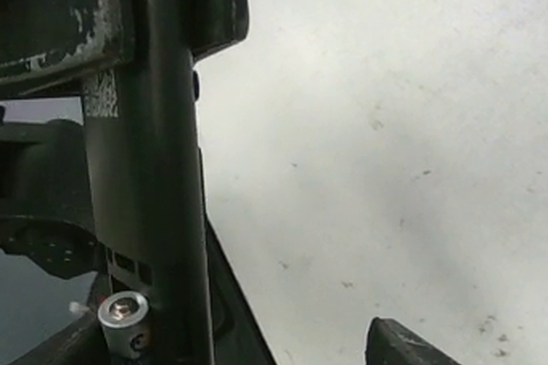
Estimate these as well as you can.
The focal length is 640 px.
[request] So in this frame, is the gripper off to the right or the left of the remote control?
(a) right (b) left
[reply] a
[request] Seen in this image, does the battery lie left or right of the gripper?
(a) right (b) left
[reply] b
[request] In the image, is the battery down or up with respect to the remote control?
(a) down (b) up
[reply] a
